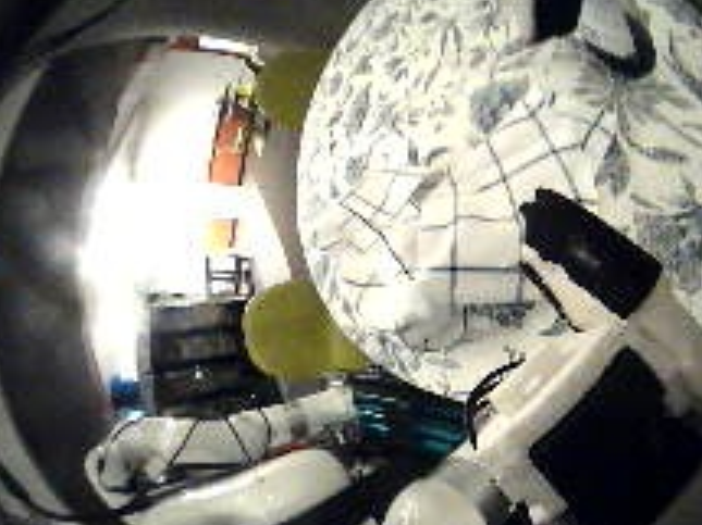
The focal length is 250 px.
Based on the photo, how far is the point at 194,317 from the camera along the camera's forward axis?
3.552 metres

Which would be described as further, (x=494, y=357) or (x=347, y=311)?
(x=347, y=311)

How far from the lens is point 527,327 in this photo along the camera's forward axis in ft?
0.678

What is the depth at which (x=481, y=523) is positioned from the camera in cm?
11.4

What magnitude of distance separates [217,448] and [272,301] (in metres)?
0.767

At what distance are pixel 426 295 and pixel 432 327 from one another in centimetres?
4.9

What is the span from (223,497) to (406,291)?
0.220 metres

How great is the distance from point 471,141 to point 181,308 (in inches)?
172.20

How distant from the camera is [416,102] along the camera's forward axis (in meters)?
0.355

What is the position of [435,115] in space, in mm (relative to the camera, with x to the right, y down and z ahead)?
(112, -216, 322)

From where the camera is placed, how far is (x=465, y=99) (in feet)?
0.925

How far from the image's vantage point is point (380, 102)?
0.428 metres

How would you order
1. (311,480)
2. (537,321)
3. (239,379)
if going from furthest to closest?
(239,379) → (537,321) → (311,480)

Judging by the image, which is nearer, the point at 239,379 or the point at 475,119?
the point at 475,119

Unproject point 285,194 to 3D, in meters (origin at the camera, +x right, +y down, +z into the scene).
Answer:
(-0.837, -0.882, 3.171)

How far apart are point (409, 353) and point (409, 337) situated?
0.417 feet

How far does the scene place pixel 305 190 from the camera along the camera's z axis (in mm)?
664

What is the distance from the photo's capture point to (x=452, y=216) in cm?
22.5

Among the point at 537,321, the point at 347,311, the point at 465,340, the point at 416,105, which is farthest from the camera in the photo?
the point at 347,311

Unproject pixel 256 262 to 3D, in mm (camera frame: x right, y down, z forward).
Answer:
(-1534, -32, 3992)

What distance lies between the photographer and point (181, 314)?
345.9cm

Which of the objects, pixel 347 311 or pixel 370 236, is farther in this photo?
pixel 347 311

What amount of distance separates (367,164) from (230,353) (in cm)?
390.7
